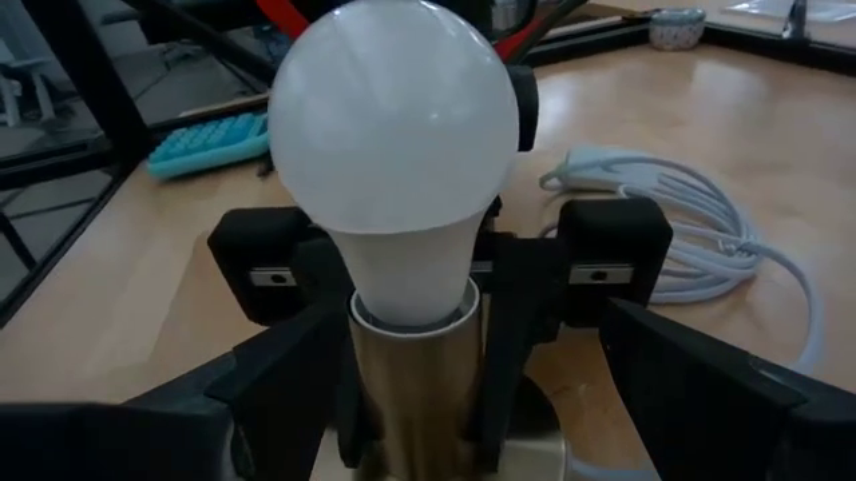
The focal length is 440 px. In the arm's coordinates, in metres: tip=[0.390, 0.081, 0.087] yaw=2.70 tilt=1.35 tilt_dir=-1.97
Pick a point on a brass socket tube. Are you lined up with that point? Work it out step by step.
Brass socket tube: pixel (408, 388)
Spot straight below the gripper: (473, 315)
Offset right in the image ≈ -0.021 m
Offset up in the image ≈ -0.004 m
Image right, in the arm's axes = (cos(yaw), sin(yaw)) = (cos(2.70), sin(2.70)) = (-0.904, 0.427)
Image up, in the arm's axes = (-sin(yaw), cos(yaw)) = (-0.427, -0.904)
Move = offset right × image right + offset up × image up = -0.021 × (-0.904, 0.427) + (-0.004) × (-0.427, -0.904) = (0.021, -0.005) m
Goal = tip + move = (0.390, 0.081) + (0.021, -0.005) = (0.411, 0.076) m
Length of the move = √(0.021² + (-0.005)²) = 0.022 m
Lined up (within 0.02 m)? 0.022 ≥ 0.02, so no
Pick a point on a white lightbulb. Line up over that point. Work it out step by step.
White lightbulb: pixel (392, 128)
Spot straight below the gripper: (473, 315)
Offset right in the image ≈ -0.009 m
Offset up in the image ≈ 0.001 m
Image right, in the arm's axes = (cos(yaw), sin(yaw)) = (cos(2.70), sin(2.70)) = (-0.904, 0.427)
Image up, in the arm's axes = (-sin(yaw), cos(yaw)) = (-0.427, -0.904)
Move = offset right × image right + offset up × image up = -0.009 × (-0.904, 0.427) + 0.001 × (-0.427, -0.904) = (0.008, -0.005) m
Goal = tip + move = (0.390, 0.081) + (0.008, -0.005) = (0.398, 0.076) m
Length of the move = √(0.008² + (-0.005)²) = 0.009 m
Lined up before moving (within 0.02 m)? 0.009 < 0.02, so yes
